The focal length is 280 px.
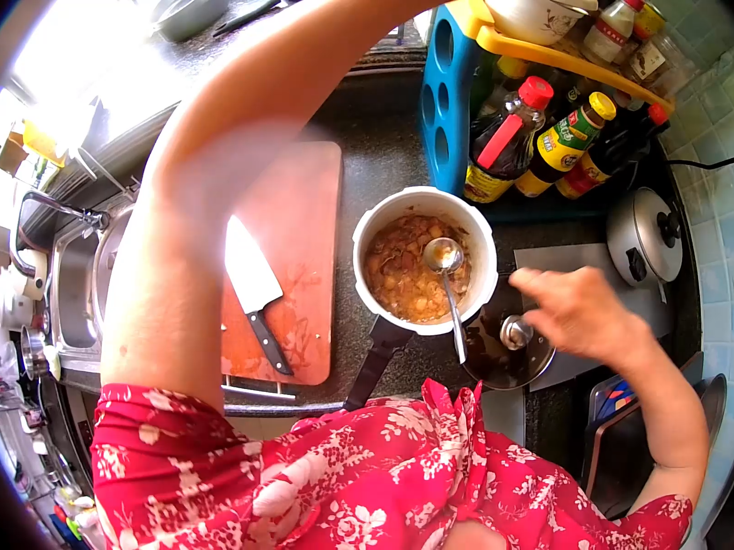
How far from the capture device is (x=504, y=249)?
1.439 feet

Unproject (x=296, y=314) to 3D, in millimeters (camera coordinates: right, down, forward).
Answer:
(-106, 59, 411)

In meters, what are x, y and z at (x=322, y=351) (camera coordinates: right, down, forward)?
(-0.067, 0.111, 0.402)

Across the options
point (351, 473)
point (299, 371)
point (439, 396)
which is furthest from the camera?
point (299, 371)

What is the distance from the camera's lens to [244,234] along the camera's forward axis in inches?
16.79

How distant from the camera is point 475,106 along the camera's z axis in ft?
1.094

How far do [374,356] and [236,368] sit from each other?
9.38 inches

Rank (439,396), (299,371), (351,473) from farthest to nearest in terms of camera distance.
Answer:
(299,371) → (439,396) → (351,473)

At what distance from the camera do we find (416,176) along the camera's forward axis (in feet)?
1.531

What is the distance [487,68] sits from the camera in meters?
0.282

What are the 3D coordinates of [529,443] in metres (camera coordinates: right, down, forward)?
(0.299, 0.320, 0.393)

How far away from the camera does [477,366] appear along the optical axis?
0.457 meters

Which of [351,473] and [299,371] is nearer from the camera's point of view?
[351,473]

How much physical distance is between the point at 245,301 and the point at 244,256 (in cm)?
7.3

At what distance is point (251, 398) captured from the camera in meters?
0.423

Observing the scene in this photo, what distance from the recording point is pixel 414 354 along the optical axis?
424mm

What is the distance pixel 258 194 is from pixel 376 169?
0.206 m

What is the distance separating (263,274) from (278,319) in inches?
2.84

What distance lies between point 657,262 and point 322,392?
0.675 meters

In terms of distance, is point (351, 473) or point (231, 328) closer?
point (351, 473)

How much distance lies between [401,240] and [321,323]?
0.555 ft

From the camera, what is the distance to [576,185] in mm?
380
